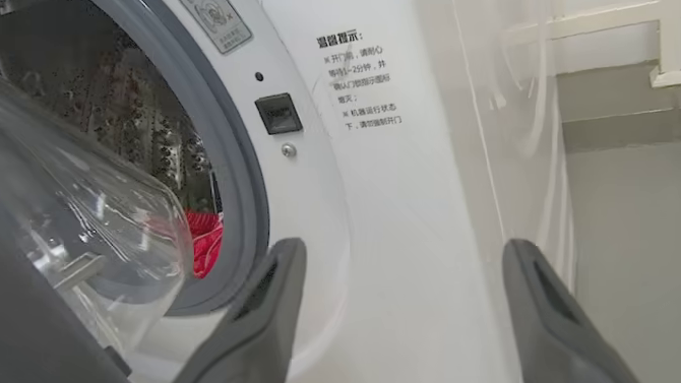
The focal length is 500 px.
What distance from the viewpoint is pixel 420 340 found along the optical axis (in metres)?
0.324

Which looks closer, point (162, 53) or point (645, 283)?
point (162, 53)

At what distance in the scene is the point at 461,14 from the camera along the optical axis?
0.250 meters

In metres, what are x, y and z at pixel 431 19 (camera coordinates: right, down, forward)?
(0.041, -0.077, 0.223)

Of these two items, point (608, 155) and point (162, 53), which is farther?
point (608, 155)

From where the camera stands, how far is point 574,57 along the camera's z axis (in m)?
1.166

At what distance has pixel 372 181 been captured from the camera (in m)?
0.266

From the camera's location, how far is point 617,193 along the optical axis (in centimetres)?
89.6

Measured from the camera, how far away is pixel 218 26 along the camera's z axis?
0.277 meters

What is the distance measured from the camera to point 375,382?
0.370m

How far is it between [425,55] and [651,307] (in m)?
0.628

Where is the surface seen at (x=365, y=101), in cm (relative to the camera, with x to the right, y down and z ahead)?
(1.2, -4.3, 24.1)

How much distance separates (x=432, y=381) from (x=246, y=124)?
0.216 m

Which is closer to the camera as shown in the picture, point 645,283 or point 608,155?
point 645,283

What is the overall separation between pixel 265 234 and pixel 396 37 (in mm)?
185

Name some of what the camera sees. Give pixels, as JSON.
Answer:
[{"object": "drum", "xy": [84, 81]}]

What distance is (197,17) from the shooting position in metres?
0.279

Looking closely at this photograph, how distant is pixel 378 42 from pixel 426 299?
0.157 m
